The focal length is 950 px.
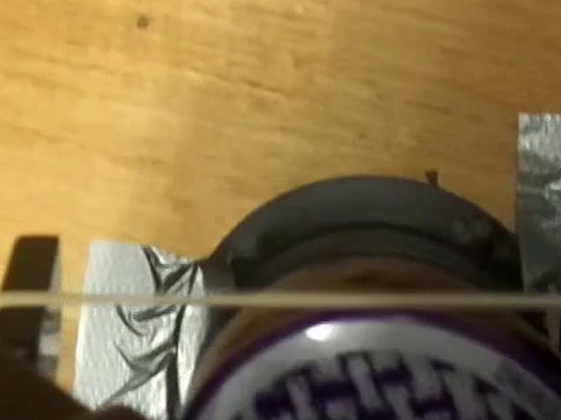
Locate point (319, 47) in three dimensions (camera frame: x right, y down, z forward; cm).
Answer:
(1.1, -4.6, 27.1)

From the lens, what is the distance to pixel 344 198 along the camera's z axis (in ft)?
0.87

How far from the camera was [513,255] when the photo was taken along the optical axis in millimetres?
262

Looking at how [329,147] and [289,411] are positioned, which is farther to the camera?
[329,147]

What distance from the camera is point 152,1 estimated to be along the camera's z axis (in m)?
0.27

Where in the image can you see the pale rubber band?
(267,301)

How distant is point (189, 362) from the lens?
0.27m

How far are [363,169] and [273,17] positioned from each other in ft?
0.16

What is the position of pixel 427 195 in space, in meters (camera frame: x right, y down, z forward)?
(0.038, -0.004, 0.264)

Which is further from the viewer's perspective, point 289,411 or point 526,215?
point 526,215

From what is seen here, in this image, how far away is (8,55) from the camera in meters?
0.28

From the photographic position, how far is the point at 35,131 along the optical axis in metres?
0.28

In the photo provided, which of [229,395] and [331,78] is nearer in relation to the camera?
[229,395]

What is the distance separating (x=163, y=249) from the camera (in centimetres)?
27.6

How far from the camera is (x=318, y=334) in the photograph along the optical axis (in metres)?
0.14

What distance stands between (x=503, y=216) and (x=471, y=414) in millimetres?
140

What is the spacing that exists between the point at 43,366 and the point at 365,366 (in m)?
0.04

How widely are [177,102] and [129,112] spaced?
0.048 ft
